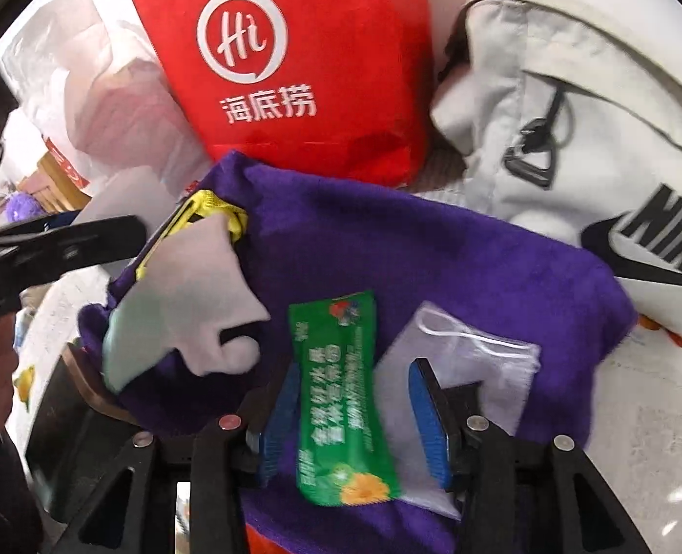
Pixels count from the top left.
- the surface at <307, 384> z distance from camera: 162mm.
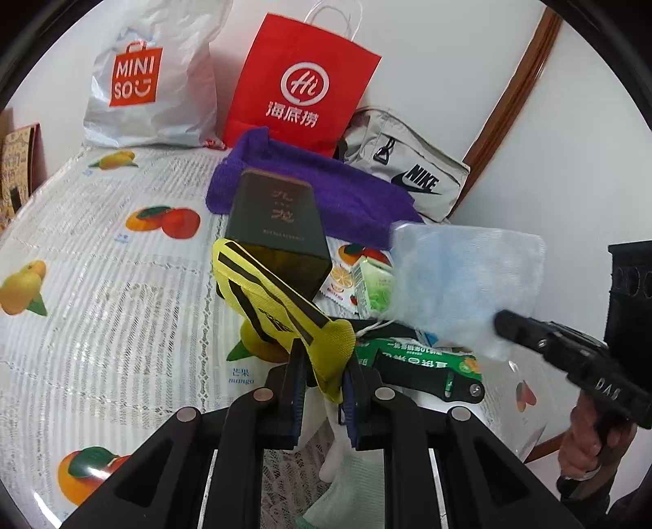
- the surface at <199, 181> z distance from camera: 285mm.
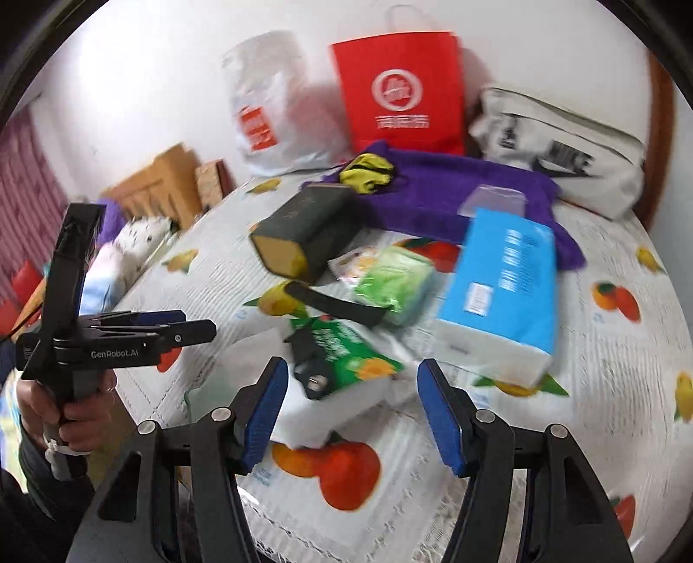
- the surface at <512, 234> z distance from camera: 206mm.
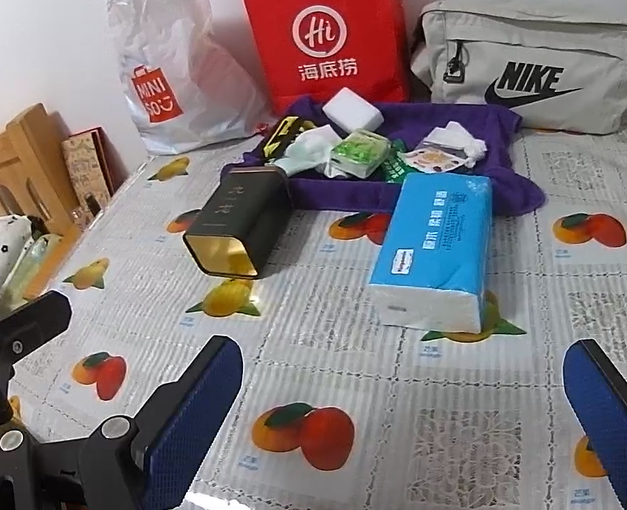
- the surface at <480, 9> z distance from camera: 482mm.
